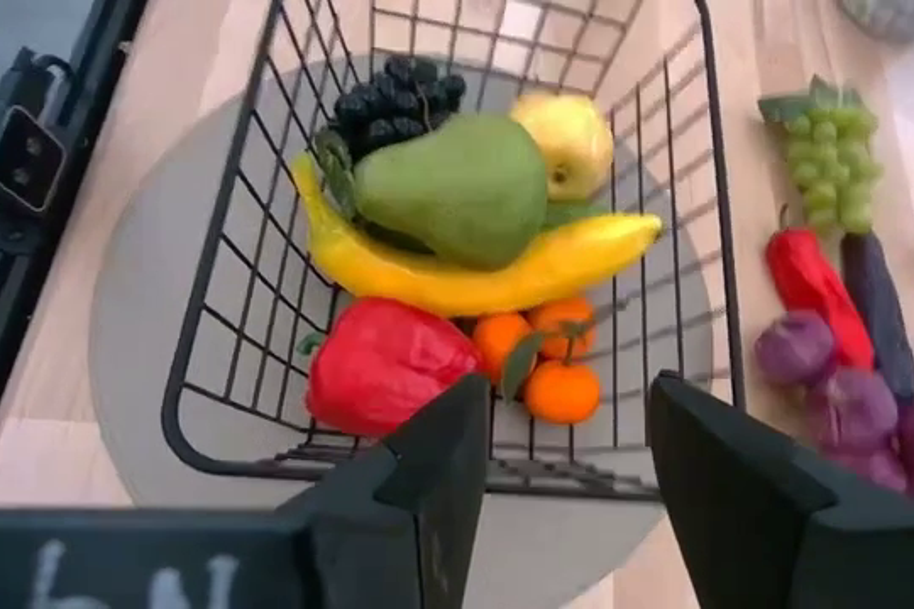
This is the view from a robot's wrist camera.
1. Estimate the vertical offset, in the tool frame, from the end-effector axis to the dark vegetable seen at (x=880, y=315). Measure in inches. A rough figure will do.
Down: 4 in.
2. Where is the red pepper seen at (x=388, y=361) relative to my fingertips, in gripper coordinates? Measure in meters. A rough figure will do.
Left: 0.07 m / down: 0.06 m / forward: 0.14 m.
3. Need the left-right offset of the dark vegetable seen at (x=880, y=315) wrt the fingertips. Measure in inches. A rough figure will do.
Right: 10 in.
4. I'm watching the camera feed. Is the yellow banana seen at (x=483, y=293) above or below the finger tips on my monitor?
Above.
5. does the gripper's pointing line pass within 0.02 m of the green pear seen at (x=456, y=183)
No.
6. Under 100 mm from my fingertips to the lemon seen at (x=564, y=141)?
No.
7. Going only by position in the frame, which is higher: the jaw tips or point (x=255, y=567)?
The jaw tips.
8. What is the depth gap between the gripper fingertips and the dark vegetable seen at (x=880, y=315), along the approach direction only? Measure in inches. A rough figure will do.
11 in.
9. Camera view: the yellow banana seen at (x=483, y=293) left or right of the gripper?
Left.
